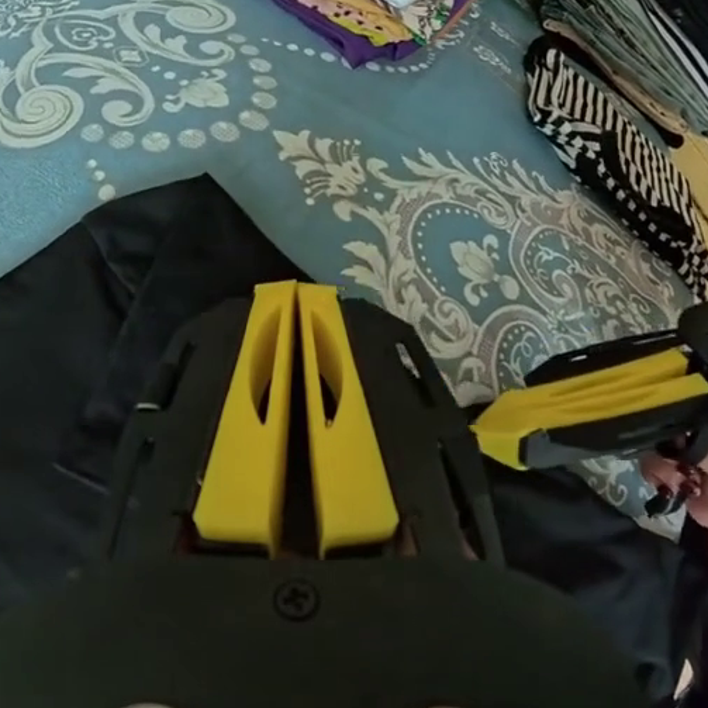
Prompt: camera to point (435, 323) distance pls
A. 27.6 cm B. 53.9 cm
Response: A

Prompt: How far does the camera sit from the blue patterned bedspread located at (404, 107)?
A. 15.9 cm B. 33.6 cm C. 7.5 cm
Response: B

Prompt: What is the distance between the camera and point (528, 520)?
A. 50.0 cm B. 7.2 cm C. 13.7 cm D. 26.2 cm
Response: D

